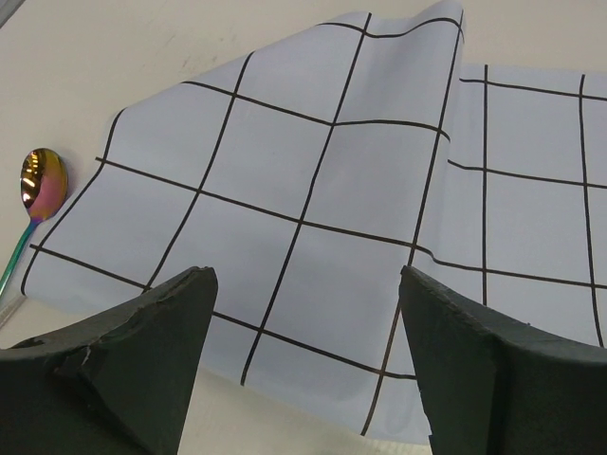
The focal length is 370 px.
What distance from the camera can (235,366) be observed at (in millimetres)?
250

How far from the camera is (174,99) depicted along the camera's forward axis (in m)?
0.317

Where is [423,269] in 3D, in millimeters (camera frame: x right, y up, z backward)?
(88, -28, -274)

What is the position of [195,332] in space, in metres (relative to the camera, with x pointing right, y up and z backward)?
(-0.038, -0.036, -0.130)

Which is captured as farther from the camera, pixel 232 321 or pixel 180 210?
pixel 180 210

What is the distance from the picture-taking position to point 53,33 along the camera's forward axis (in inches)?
13.19

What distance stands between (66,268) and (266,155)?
0.173 metres

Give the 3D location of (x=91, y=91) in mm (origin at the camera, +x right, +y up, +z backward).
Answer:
(-184, 121, -319)

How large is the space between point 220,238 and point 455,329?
217mm

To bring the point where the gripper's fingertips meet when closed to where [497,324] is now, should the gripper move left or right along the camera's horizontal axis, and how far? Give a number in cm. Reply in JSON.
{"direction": "right", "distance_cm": 4.6}

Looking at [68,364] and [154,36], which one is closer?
[68,364]

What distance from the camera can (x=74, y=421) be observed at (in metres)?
0.065

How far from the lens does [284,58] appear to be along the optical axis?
326 millimetres

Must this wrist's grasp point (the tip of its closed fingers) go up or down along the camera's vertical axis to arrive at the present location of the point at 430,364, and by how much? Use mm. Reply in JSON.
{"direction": "down", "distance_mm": 23}

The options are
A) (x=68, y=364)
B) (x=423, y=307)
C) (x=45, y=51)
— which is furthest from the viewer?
(x=45, y=51)

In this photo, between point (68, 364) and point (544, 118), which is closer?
point (68, 364)

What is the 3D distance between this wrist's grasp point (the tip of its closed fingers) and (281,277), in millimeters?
127

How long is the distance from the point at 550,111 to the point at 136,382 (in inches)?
14.50

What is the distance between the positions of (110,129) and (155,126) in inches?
1.46

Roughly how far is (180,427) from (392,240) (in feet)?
0.658

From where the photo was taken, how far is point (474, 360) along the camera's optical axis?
83 millimetres

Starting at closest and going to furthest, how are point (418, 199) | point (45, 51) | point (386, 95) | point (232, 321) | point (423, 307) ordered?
point (423, 307) < point (232, 321) < point (418, 199) < point (386, 95) < point (45, 51)

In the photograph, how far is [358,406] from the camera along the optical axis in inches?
9.45

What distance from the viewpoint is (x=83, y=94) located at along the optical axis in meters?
0.319

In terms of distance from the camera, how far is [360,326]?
0.849 ft

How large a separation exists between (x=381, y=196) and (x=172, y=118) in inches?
7.33

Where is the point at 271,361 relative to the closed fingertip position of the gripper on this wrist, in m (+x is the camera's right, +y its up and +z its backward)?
(-0.022, -0.071, -0.104)
